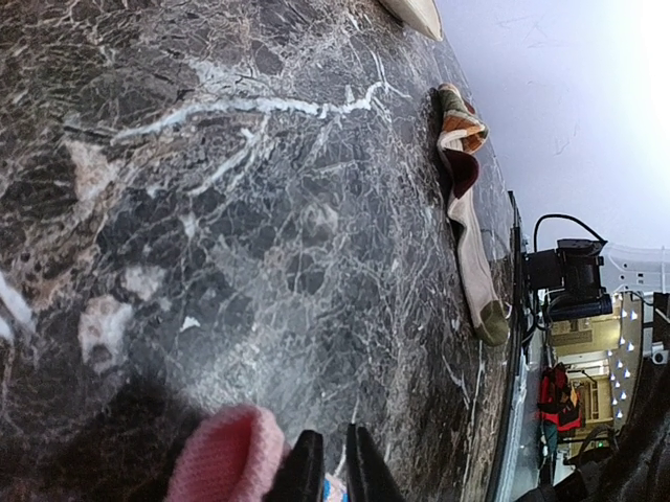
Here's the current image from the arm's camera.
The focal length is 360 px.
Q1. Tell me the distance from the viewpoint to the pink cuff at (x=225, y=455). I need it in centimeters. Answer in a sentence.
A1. The camera depth at the pink cuff at (x=225, y=455) is 7.0 cm.

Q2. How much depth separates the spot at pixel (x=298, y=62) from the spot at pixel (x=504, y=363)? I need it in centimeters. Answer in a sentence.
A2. The range offset of the spot at pixel (x=504, y=363) beyond the spot at pixel (x=298, y=62) is 21.3 cm.

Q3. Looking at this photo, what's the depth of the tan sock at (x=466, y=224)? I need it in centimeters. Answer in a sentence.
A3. The tan sock at (x=466, y=224) sits 26.0 cm from the camera.

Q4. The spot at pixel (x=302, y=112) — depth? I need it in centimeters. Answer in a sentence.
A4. Measured from the camera, the spot at pixel (x=302, y=112) is 13.7 cm away.

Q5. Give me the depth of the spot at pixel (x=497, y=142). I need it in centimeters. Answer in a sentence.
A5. Along the camera's viewing axis, the spot at pixel (x=497, y=142) is 62.7 cm out.

